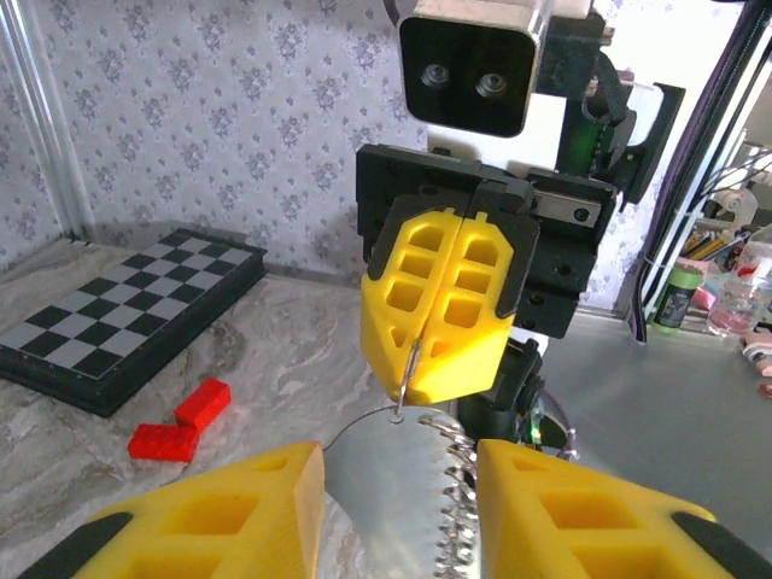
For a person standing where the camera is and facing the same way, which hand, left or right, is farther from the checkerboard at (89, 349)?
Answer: right
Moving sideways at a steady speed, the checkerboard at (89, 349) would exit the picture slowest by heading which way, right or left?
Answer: right
